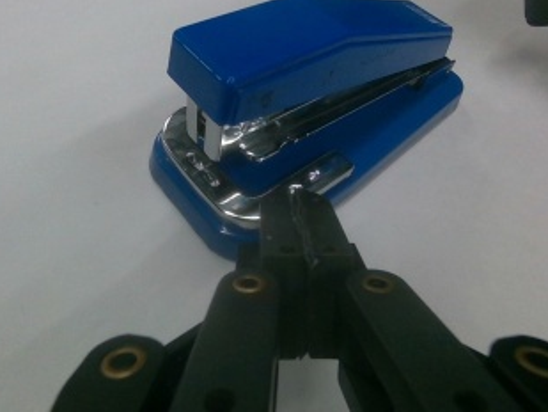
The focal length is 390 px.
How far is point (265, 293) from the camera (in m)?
0.068
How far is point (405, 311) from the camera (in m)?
0.063
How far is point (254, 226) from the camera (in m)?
0.109
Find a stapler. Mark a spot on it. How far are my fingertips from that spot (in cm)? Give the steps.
Where the fingertips would meet: at (286, 224), depth: about 11.4 cm
Stapler: at (314, 77), depth: about 9.7 cm
Ahead = object depth - fingertip depth = 9.7 - 11.4 = -1.7 cm
Right of the fingertips: about 0.6 cm
Down from the fingertips: about -3.8 cm
Straight-line distance = sqrt(ahead^2 + right^2 + down^2) = sqrt((-1.7)^2 + 0.6^2 + (-3.8)^2) = 4.2 cm
